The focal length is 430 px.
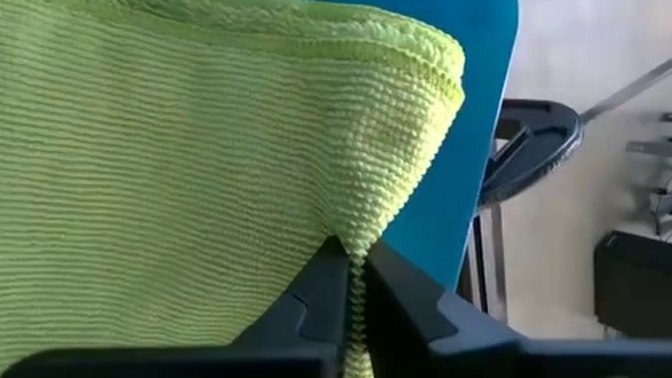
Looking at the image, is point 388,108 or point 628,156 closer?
point 388,108

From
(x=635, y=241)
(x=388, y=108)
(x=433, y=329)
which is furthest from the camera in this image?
(x=635, y=241)

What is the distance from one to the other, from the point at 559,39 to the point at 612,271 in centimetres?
130.8

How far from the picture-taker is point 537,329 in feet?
7.085

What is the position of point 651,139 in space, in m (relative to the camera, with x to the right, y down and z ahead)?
(1.796, -0.284, 2.550)

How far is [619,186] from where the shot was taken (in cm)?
241.4

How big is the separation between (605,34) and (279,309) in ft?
8.139

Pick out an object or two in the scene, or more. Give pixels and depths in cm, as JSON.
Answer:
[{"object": "green towel", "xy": [147, 180], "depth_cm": 12.9}]

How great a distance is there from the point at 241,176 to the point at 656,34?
9.706 feet

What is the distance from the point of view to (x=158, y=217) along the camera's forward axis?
13.0cm

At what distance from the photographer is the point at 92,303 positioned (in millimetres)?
126

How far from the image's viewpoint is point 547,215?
2.026 meters

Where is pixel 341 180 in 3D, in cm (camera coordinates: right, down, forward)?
(0.1, -0.2, 11.0)

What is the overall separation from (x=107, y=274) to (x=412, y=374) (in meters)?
0.100

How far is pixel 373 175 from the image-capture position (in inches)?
4.26

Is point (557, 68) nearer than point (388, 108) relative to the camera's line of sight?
No

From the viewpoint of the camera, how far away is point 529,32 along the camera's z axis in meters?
1.720

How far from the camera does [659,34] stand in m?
2.398
